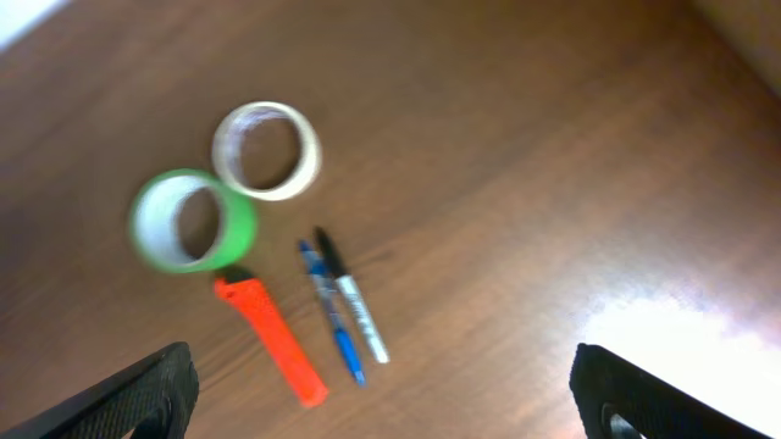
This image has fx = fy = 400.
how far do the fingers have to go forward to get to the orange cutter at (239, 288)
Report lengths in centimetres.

23 centimetres or so.

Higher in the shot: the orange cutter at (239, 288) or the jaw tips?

The orange cutter at (239, 288) is higher in the shot.

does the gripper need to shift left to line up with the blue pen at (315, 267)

yes

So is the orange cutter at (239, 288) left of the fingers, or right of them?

Left!

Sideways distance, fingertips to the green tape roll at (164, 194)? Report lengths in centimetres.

20 centimetres left.

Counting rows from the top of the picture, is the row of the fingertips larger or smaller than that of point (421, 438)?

The row number is smaller for the fingertips.

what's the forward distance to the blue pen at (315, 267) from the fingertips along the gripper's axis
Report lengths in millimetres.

Something like 250 millimetres.

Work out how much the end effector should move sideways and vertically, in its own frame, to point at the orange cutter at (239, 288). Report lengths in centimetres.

It's 14 centimetres left and 14 centimetres down in the gripper's frame.

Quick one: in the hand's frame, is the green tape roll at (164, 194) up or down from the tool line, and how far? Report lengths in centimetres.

Move 6 centimetres down.

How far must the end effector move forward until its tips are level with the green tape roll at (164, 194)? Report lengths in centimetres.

26 centimetres more.

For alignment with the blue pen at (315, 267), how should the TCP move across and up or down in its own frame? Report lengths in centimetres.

To line the gripper up with the blue pen at (315, 267) in its own frame, it should move 7 centimetres left and 13 centimetres down.

